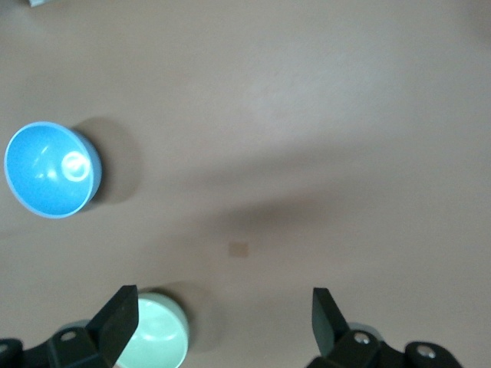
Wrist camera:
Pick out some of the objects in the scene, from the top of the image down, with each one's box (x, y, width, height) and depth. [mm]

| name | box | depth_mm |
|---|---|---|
| blue bowl | [4, 122, 98, 97] | 454 |
| mint green bowl | [117, 293, 72, 75] | 490 |

